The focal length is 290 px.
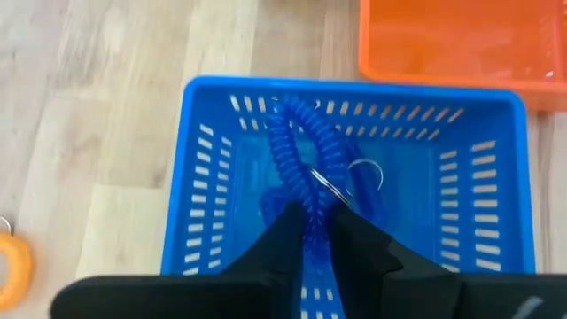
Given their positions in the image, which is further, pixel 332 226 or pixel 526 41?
pixel 526 41

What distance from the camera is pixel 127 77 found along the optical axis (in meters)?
0.198

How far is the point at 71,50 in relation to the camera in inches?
8.01

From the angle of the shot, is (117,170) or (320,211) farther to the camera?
(117,170)

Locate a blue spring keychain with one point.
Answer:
(301, 164)

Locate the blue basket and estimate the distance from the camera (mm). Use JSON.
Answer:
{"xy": [204, 177], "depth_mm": 147}

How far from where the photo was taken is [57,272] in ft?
0.589

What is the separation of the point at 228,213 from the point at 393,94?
11.4cm

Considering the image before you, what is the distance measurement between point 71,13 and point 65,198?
135 mm

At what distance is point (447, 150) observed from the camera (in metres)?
0.167

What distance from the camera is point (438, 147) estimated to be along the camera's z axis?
0.570ft

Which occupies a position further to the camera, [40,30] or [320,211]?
[40,30]

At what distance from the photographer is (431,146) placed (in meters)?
0.177

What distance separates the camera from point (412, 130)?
0.540 feet

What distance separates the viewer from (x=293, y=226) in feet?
0.272

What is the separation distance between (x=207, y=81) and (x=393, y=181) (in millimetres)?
123

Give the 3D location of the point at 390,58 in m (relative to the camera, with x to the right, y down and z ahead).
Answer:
(0.071, -0.071, 0.193)

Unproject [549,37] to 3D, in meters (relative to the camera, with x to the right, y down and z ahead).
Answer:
(0.176, -0.083, 0.189)

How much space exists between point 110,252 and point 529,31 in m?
0.312
